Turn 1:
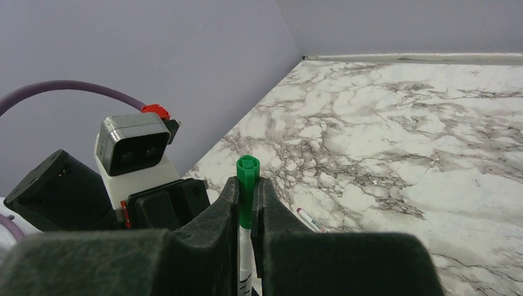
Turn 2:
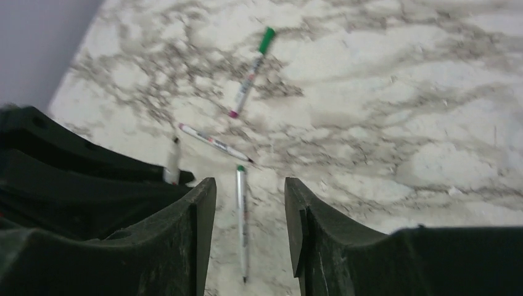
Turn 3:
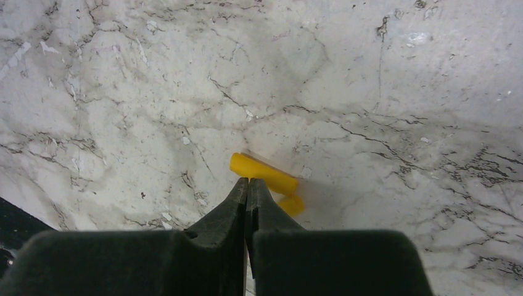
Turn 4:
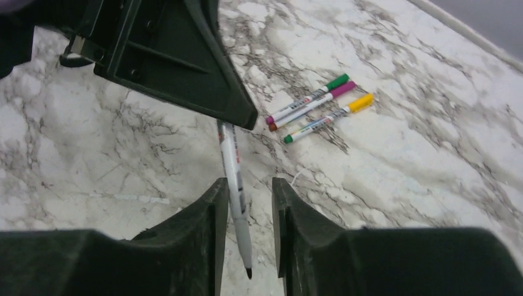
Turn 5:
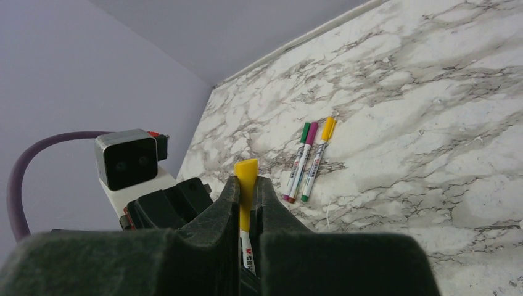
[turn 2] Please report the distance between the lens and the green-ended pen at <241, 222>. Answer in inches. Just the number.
13

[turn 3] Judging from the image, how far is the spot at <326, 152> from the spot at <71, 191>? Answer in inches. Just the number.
9

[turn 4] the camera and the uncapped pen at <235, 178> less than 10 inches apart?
Yep.

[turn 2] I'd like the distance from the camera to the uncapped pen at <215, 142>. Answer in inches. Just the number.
14

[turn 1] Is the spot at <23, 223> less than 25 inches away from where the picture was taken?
Yep.

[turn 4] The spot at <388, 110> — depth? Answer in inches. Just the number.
14

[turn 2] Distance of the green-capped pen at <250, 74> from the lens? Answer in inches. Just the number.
15

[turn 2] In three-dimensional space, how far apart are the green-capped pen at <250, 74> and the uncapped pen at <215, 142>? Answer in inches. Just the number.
4

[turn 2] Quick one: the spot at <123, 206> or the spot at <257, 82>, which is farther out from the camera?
spot at <257, 82>

